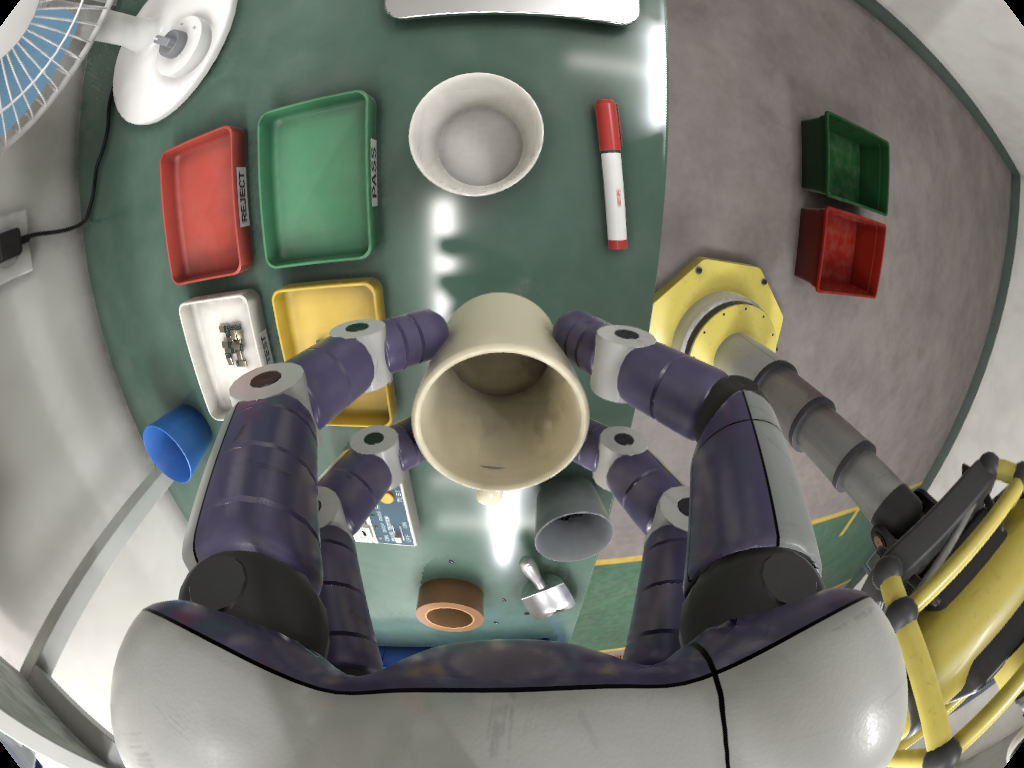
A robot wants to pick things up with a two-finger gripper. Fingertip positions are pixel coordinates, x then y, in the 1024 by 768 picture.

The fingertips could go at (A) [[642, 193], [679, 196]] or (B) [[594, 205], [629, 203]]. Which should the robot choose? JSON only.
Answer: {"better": "B", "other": "misses"}

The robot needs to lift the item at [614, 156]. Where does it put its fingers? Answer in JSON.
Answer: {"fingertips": [[589, 174], [630, 173]]}

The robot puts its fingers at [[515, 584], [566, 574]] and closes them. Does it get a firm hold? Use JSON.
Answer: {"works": true}

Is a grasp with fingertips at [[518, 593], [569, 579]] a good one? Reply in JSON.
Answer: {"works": true}

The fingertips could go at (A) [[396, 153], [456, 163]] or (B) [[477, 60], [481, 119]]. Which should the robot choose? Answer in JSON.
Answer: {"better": "B", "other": "slips"}

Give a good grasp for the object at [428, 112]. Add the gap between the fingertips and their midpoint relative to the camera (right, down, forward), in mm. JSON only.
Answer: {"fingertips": [[407, 163], [442, 150]], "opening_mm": 29, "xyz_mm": [-66, -172, 244]}

